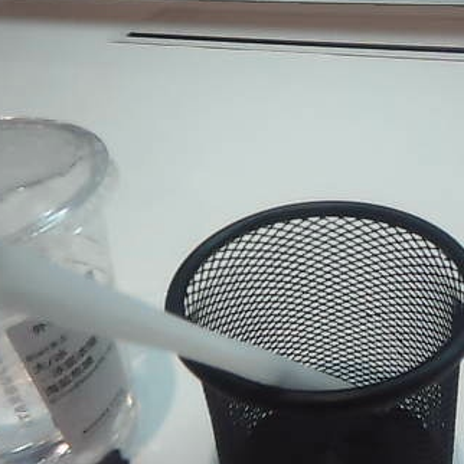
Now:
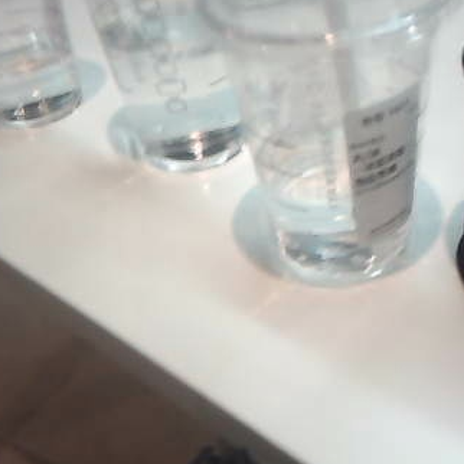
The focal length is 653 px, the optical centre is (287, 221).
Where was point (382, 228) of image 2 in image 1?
[95, 424]
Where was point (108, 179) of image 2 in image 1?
out of view
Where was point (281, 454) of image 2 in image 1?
out of view
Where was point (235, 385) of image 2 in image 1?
out of view
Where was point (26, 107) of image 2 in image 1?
out of view
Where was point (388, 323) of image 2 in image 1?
out of view
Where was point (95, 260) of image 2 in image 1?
out of view
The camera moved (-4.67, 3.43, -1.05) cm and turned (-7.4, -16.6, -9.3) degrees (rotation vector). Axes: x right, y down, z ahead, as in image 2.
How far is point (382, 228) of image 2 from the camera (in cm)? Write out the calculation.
In image 1: (95, 424)
Lens distortion: small
Corrected for the turn = (95, 424) rotated by (7.4, 16.6, 9.3) degrees = (270, 311)
Parallax in x = 270 - 382 = -112 px
Pixels from centre = 270 - 287 = -17 px
Depth = (focal length * move right - pixels from centre * move ahead) / parallax = (653 * (-4.67) - (-17) * (-1.05)) / (-112) = (-3049.51 - 17.85) / (-112) = -3067.36 / (-112) = 27.4 cm
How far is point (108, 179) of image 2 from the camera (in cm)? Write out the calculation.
In image 1: out of view, so can't triangulate
Depth: about 38.0 cm
